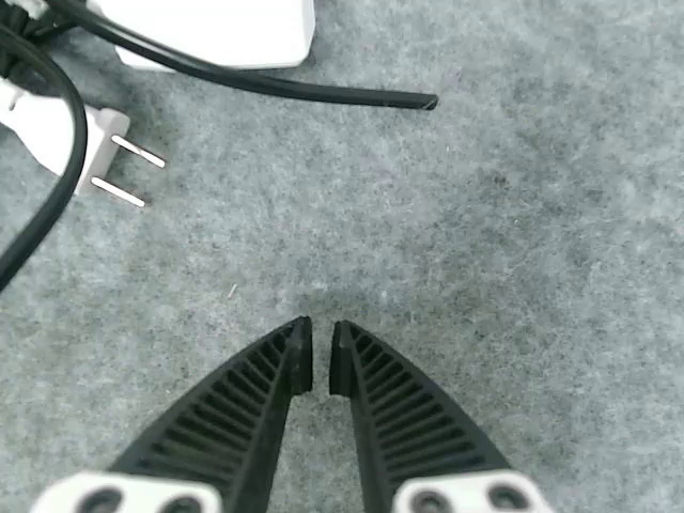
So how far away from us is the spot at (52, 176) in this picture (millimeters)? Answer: Approximately 137 mm.
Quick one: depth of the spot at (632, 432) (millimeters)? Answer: Approximately 145 mm.
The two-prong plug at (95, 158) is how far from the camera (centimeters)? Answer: Approximately 13.2 cm.
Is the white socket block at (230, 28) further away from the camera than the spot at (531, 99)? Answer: Nope.
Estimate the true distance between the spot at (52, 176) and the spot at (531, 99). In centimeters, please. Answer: Approximately 14.4 cm.
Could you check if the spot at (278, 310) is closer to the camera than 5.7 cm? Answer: Nope.
